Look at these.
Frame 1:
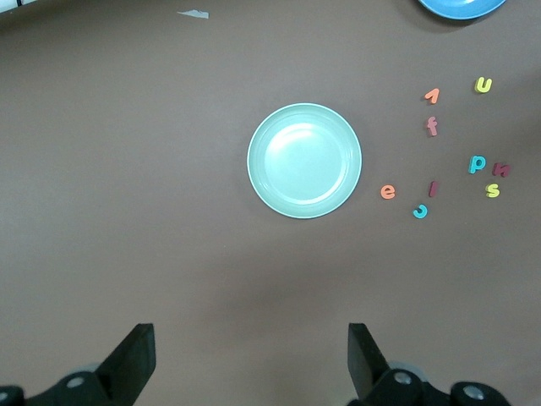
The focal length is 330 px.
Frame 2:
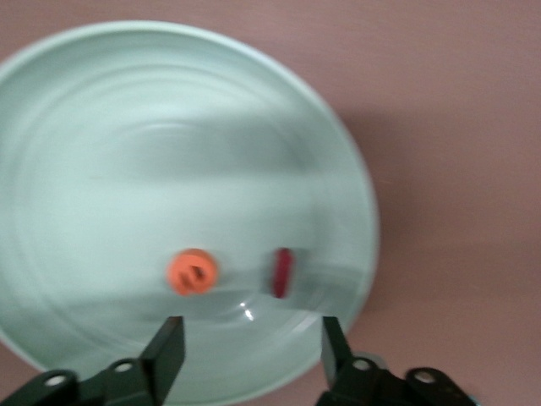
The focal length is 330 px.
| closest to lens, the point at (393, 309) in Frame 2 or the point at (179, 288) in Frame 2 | The point at (179, 288) in Frame 2. |
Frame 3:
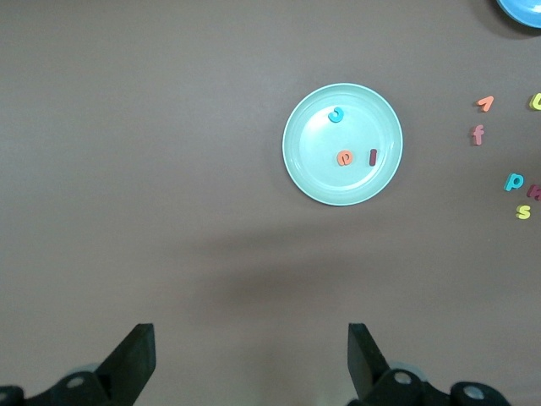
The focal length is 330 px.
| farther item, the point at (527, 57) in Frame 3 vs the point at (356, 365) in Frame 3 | The point at (527, 57) in Frame 3. |
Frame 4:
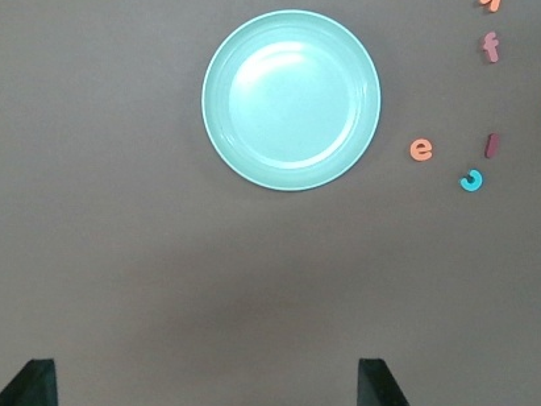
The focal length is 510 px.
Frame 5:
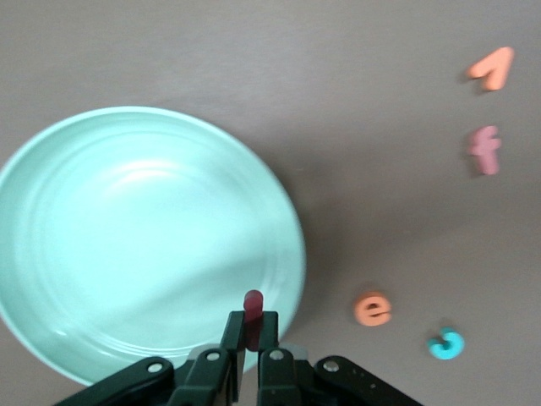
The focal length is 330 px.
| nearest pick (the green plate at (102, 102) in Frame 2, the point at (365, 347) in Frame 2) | The green plate at (102, 102) in Frame 2. |
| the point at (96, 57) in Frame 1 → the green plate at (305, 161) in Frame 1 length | 408 millimetres. |
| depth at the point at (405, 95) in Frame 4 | 591 millimetres. |
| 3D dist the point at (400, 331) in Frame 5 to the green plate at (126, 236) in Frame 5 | 218 millimetres. |
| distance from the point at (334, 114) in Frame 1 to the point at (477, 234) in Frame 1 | 350 millimetres. |
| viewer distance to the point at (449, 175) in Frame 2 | 174 millimetres. |
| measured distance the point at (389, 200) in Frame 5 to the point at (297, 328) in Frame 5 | 119 millimetres. |
